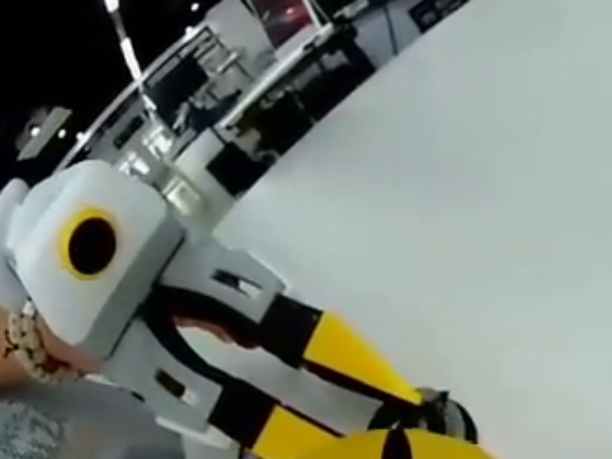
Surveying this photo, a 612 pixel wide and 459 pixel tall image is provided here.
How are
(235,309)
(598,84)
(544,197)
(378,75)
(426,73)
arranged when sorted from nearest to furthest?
1. (235,309)
2. (544,197)
3. (598,84)
4. (426,73)
5. (378,75)

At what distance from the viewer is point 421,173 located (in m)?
0.289

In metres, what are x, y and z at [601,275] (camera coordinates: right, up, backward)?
(0.121, -0.020, -0.129)

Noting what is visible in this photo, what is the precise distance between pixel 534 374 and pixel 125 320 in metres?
0.173

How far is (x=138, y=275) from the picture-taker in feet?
0.522

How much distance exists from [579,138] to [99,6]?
4028mm

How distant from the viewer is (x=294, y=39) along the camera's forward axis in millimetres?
736

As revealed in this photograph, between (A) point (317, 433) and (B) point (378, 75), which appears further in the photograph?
(B) point (378, 75)

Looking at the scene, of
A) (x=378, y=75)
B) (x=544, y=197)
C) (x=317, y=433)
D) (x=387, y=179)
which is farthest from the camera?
(x=378, y=75)

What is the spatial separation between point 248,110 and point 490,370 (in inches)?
23.05

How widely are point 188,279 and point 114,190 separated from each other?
0.053 meters

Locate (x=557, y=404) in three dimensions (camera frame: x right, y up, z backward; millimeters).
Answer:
(86, -64, -109)

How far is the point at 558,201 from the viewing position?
0.173m

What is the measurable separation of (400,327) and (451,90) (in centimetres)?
28.1

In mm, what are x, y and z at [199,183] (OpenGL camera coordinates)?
(-1026, 435, -3660)

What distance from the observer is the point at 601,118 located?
188mm

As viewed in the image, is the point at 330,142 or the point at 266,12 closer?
the point at 330,142

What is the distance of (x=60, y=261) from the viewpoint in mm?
128

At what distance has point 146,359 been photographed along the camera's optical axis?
0.157m

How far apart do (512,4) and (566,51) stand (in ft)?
0.969

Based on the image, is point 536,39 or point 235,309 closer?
point 235,309

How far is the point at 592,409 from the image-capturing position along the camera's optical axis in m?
0.098

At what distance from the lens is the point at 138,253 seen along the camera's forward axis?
0.155 meters
